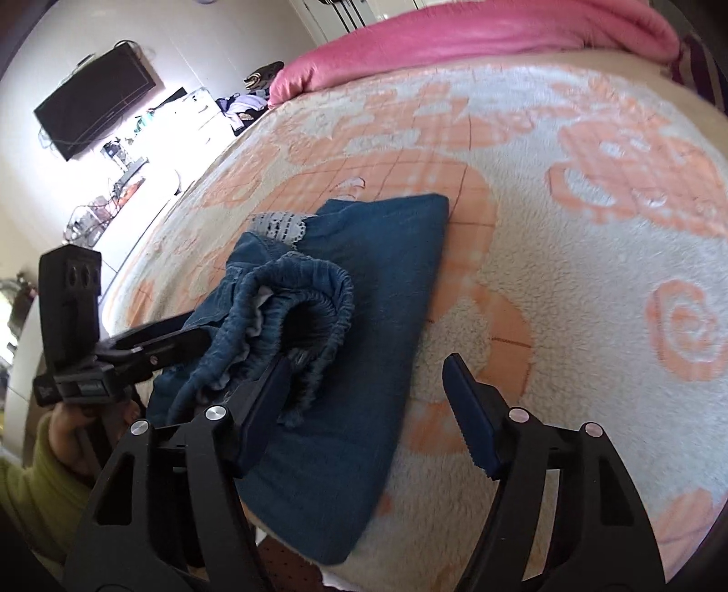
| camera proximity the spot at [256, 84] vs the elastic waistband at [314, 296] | The elastic waistband at [314, 296] |
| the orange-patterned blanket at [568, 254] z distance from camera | 13.6 centimetres |
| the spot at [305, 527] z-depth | 10.0 centimetres |
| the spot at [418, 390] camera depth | 13.2 centimetres |
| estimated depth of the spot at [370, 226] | 19.2 centimetres |
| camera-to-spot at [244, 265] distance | 19.0 centimetres |
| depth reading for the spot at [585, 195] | 15.1 centimetres |
